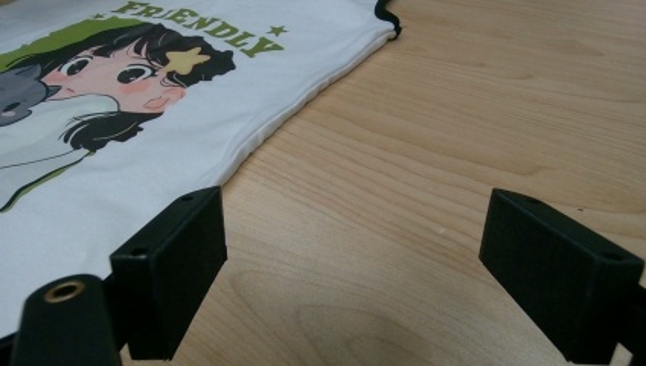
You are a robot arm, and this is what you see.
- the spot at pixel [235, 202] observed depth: 16 cm
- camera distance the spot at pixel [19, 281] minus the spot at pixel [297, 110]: -8 cm
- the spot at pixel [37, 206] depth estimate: 15 cm
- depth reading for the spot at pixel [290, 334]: 12 cm
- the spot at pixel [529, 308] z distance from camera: 8 cm
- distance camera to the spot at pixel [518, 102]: 21 cm
